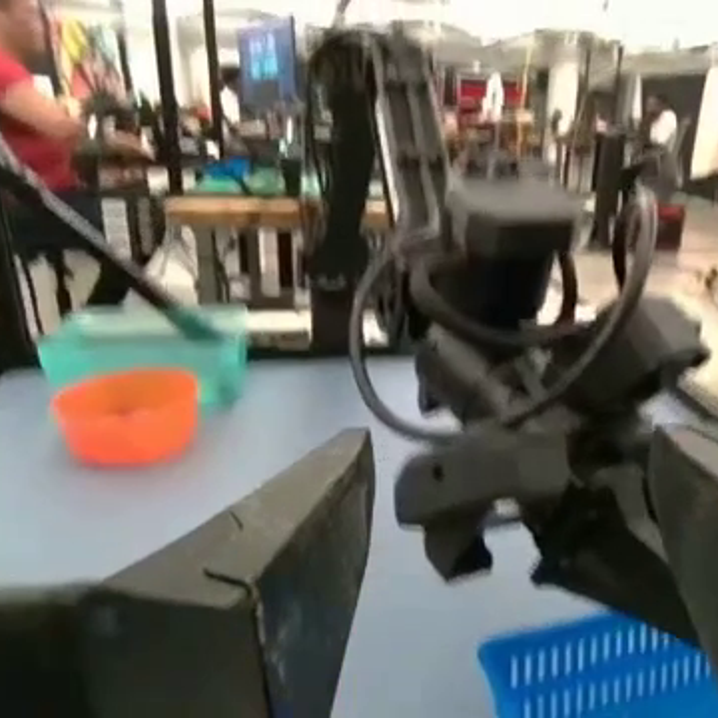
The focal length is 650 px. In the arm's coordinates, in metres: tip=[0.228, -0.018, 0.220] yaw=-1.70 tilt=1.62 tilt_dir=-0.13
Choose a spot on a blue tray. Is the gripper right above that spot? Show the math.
Blue tray: pixel (597, 667)
Spot straight below the gripper: below the picture
Offset right in the picture ~ 0.070 m
Offset up in the picture ~ 0.156 m
Picture right, in the arm's axes = (cos(yaw), sin(yaw)) = (cos(-1.70), sin(-1.70)) = (-0.129, -0.992)
Picture up, in the arm's axes = (-sin(yaw), cos(yaw)) = (0.992, -0.129)
Move = offset right * picture right + offset up * picture up = 0.070 * (-0.129, -0.992) + 0.156 * (0.992, -0.129) = (0.146, -0.090) m
New position = tip + move = (0.228, -0.018) + (0.146, -0.090) = (0.374, -0.108) m
Distance to move = sqrt(0.146**2 + (-0.090)**2) = 0.172 m
Lined up (within 0.02 m)? 0.172 >= 0.02, so no
